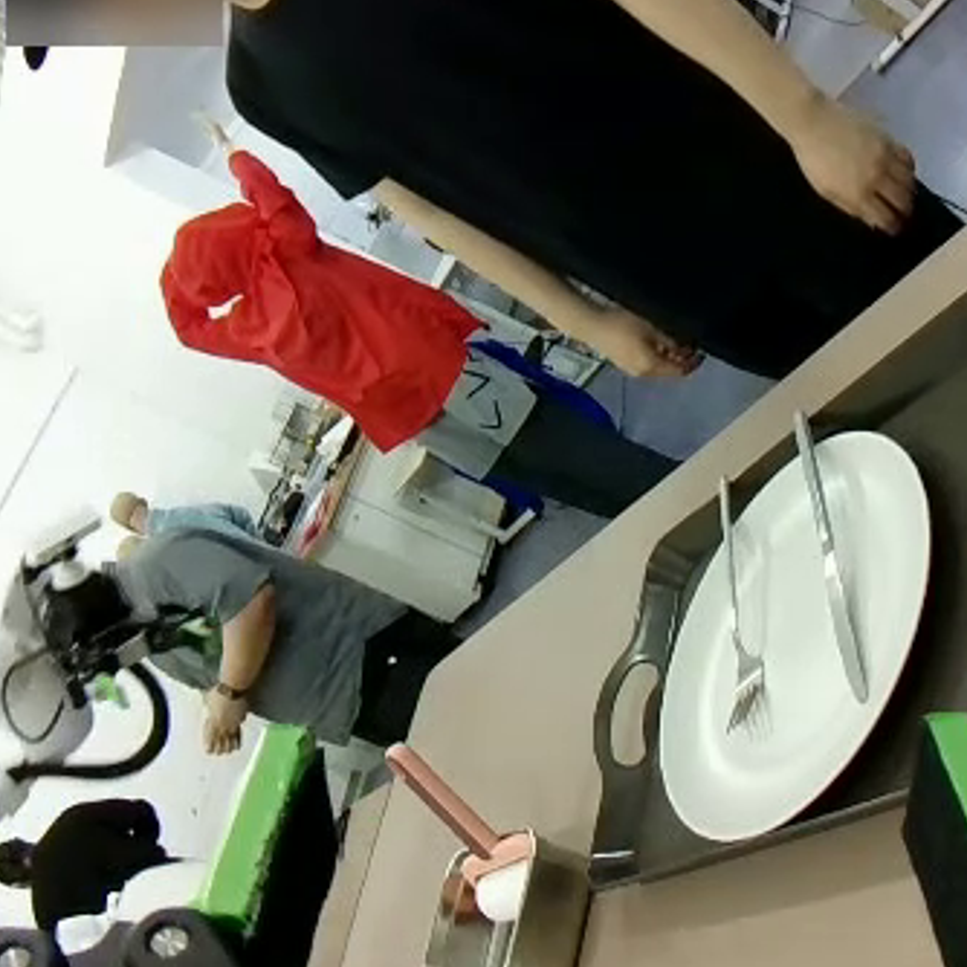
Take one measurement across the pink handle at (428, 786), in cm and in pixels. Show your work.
Real size ≈ 11.2 cm
Edge pixels: (390, 747), (494, 852)
Size in pixels = √((494 − 390)² + (852 − 747)²) = 148 px
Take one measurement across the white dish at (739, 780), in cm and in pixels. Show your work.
Real size ≈ 25.4 cm
Edge pixels: (698, 831), (894, 440)
Size in pixels = √((894 − 698)² + (831 − 440)²) = 437 px
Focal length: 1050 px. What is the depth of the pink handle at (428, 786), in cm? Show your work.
Depth = focal length × real size ÷ size in pixels = 1050 × 11.2 ÷ 148 = 79.5 cm
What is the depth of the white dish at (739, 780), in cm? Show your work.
Depth = focal length × real size ÷ size in pixels = 1050 × 25.4 ÷ 437 = 61.0 cm
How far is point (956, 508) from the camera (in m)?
0.55
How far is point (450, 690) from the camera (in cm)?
128.8
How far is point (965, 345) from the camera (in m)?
0.58
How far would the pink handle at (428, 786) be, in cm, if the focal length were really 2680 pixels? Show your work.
Depth = focal length × real size ÷ size in pixels = 2680 × 11.2 ÷ 148 = 202.8 cm
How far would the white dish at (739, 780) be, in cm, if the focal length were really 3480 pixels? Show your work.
Depth = focal length × real size ÷ size in pixels = 3480 × 25.4 ÷ 437 = 202.3 cm
